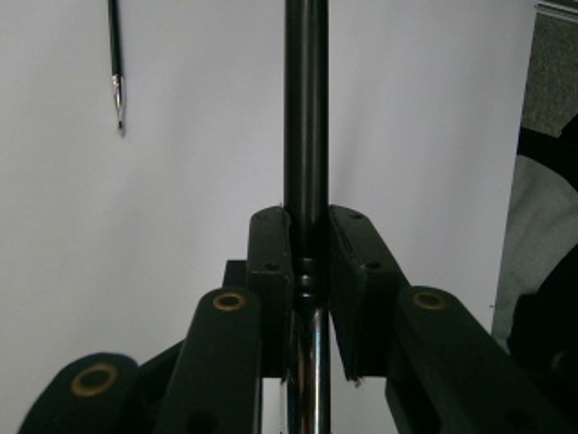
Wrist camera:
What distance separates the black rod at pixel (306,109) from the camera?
8.7 centimetres

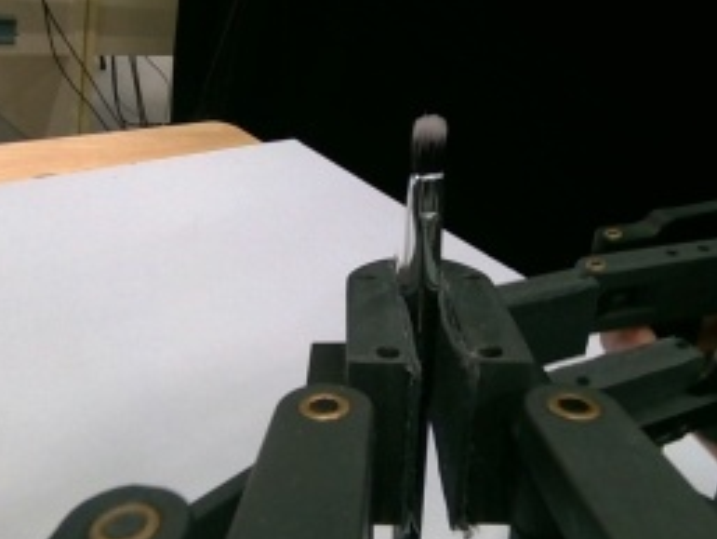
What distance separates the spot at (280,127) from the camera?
162.6 centimetres

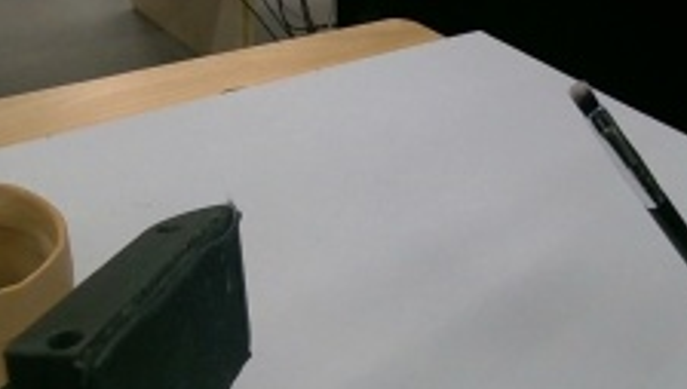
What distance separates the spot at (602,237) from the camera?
38.7 centimetres

